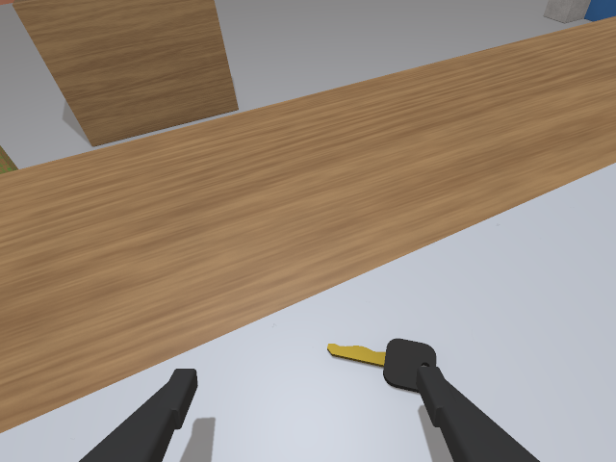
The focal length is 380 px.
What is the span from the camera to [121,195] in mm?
293

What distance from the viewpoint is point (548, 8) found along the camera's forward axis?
6.895 feet

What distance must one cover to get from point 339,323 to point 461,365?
0.203 feet

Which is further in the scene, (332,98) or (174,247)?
(332,98)

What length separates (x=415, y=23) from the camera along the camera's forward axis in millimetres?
2227

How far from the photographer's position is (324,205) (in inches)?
10.52

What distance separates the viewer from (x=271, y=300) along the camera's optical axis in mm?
214

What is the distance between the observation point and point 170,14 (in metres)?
1.325

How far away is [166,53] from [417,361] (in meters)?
1.528

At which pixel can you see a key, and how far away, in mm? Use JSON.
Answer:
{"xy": [392, 360], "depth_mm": 180}

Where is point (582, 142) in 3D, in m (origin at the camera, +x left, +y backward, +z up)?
(-0.215, -0.295, 0.069)

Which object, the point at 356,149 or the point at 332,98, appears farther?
the point at 332,98

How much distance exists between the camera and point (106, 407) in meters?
0.179

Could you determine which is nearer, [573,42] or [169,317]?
[169,317]

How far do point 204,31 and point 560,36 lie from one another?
1278 millimetres

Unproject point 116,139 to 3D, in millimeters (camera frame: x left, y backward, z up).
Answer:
(777, -1534, 374)

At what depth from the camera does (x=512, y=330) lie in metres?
0.190

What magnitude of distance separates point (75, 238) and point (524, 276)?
0.289 m
